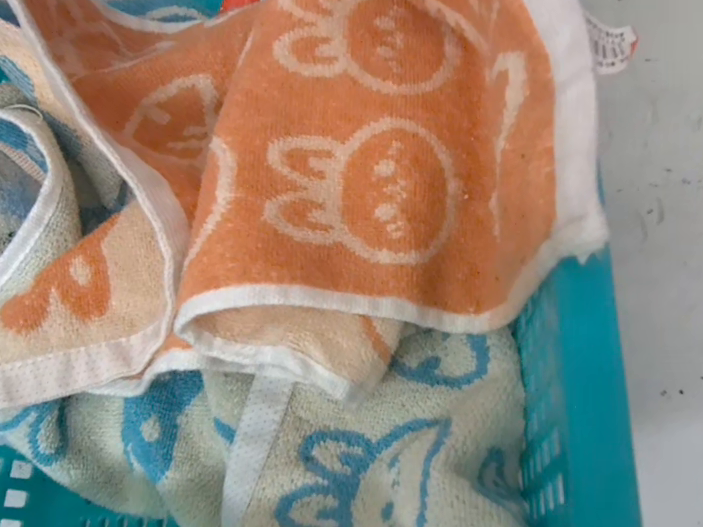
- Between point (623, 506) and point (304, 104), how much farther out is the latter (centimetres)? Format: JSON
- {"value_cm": 10}
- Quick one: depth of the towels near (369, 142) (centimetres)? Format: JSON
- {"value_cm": 23}
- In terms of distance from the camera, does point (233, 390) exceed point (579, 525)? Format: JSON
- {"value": true}
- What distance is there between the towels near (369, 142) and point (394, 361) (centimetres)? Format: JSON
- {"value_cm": 7}
